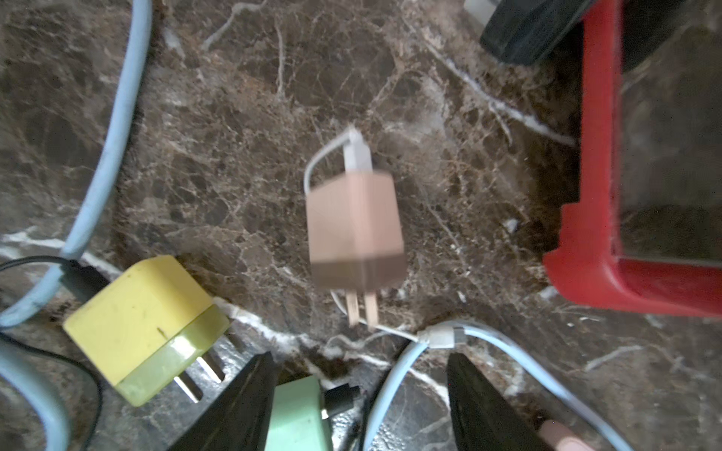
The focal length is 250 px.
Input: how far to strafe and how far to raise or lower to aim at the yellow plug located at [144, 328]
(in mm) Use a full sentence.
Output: In the plane normal to the approach direction, the tool must move to align with the yellow plug located at [144, 328] by 87 millimeters left and 7 millimeters up.
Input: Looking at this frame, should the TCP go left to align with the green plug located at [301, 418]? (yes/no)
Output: Yes
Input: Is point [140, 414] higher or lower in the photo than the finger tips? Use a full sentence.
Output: In the photo, point [140, 414] appears lower than the finger tips.
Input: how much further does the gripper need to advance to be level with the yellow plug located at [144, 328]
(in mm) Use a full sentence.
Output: Ignoring sideways offset, the yellow plug located at [144, 328] is ahead of the fingertips along the tool axis by 12 millimeters.
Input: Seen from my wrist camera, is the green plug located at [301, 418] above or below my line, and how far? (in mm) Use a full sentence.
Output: In the tool frame, the up-or-down offset from the tool line to the green plug located at [301, 418] is 34 millimeters down.
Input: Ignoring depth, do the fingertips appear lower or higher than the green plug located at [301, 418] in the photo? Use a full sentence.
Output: The fingertips are higher in the photo.
